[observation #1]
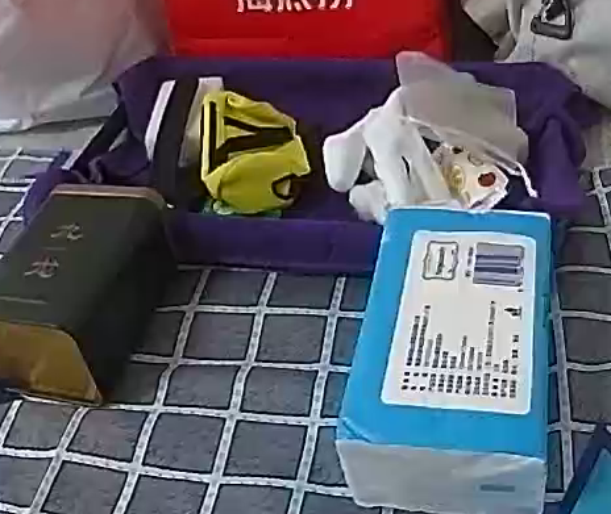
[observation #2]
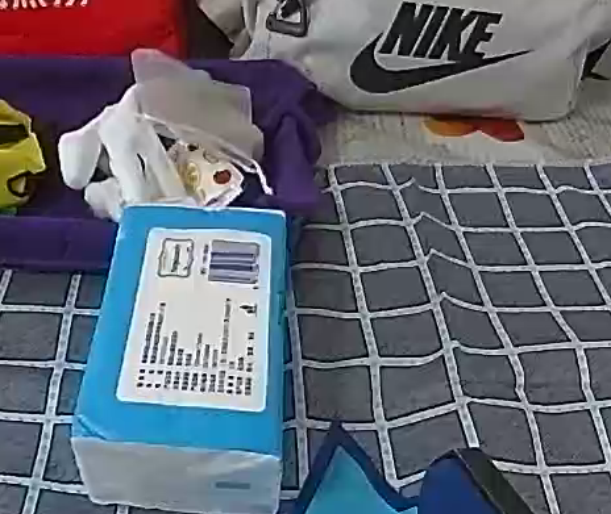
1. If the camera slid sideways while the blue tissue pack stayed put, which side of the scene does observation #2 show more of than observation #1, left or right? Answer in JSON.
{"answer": "right"}
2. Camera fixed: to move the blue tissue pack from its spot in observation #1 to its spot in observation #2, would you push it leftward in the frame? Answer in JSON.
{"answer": "yes"}
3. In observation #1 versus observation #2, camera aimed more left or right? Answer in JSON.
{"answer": "left"}
